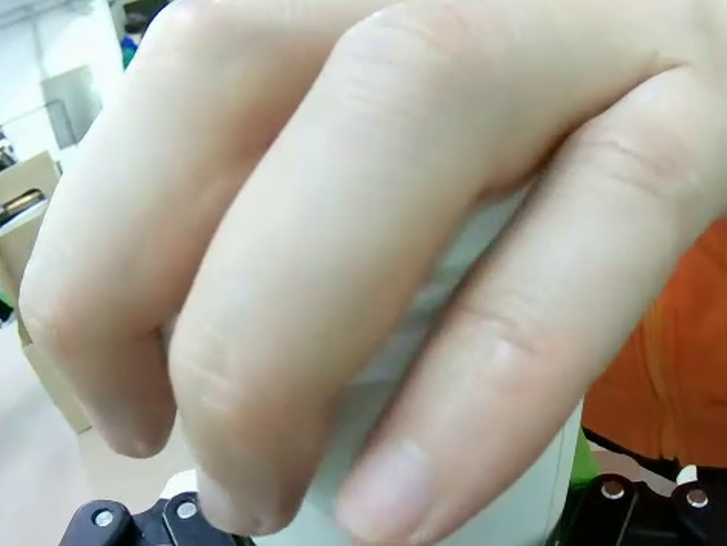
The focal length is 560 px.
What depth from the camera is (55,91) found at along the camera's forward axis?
532.5cm

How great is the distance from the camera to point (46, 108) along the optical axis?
5.303 m

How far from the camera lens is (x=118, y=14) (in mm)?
5476

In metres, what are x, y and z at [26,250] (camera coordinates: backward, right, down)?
(-0.451, -0.310, -0.020)

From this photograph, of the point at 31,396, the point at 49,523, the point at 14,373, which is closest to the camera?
the point at 49,523

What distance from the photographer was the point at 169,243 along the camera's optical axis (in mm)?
66

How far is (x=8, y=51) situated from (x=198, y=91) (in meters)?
6.648

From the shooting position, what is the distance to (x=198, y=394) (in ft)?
0.196

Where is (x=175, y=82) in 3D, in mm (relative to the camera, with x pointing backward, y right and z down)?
(-64, -23, -24)

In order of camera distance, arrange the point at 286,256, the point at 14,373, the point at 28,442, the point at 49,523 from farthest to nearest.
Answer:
the point at 14,373, the point at 28,442, the point at 49,523, the point at 286,256

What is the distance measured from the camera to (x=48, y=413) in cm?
46.8

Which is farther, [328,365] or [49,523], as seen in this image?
[49,523]

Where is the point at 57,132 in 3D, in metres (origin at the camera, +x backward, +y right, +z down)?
(-5.424, -3.392, -1.547)

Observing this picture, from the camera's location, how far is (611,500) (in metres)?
0.092

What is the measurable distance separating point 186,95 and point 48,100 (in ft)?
21.475

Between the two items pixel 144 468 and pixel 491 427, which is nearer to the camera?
pixel 491 427

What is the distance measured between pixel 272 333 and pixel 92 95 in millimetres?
6629

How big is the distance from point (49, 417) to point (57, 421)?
1.5cm

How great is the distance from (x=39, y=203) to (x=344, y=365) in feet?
1.666

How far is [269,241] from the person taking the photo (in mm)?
57

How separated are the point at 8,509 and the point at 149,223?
0.422 metres

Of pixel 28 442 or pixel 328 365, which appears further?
pixel 28 442

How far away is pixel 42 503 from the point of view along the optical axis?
1.136 ft
